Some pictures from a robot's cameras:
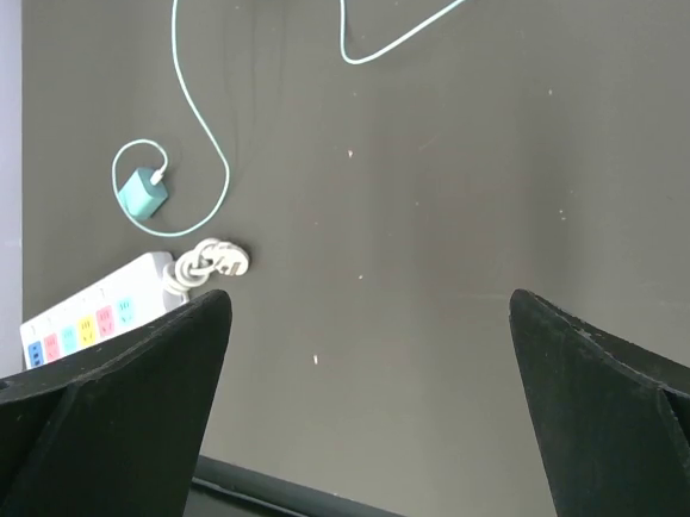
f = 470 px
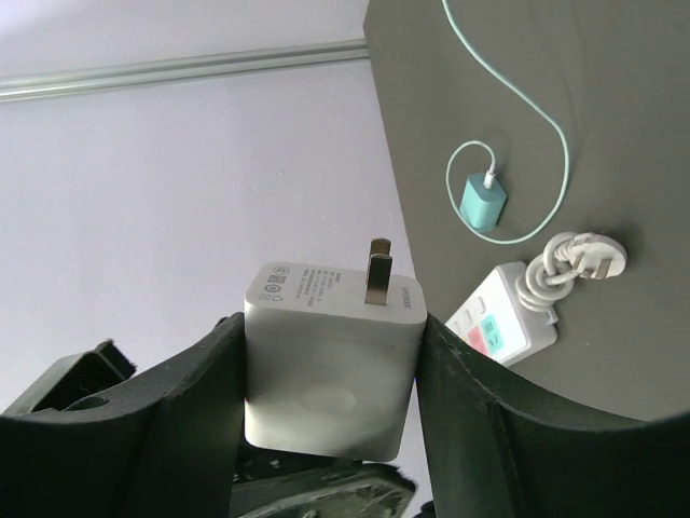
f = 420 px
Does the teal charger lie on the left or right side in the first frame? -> Left.
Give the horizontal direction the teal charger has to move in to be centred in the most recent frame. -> Left.
